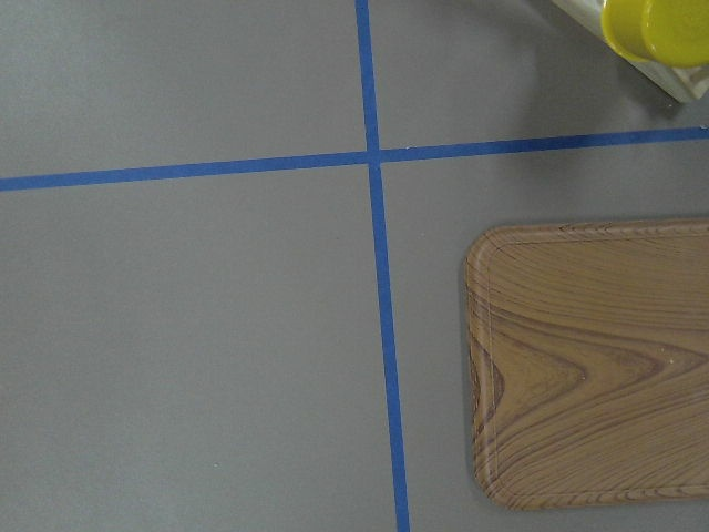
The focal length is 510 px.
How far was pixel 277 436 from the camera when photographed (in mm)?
405

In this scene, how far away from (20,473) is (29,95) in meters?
0.298

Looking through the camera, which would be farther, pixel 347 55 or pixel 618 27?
pixel 347 55

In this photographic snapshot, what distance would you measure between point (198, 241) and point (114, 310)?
0.086 meters

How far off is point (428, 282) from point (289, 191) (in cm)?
13.1

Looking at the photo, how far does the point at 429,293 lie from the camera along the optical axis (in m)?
0.407

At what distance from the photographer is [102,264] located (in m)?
0.404

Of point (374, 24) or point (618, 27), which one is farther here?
point (374, 24)

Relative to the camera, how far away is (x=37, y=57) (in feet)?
1.324

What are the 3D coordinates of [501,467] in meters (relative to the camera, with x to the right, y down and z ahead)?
(0.112, 0.152, 0.392)

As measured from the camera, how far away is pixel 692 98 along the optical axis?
1.302 ft

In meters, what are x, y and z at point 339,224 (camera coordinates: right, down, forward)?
(-0.012, -0.035, 0.406)

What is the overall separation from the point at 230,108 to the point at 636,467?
41.9 cm

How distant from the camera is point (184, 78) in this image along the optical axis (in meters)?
0.405

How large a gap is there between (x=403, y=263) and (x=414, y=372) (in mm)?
87

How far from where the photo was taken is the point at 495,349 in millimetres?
392

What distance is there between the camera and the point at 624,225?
0.395m

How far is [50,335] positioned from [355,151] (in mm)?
280

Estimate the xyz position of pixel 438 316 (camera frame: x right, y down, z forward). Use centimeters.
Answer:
(6.6, 3.8, 40.7)

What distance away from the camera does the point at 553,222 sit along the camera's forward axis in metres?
0.408
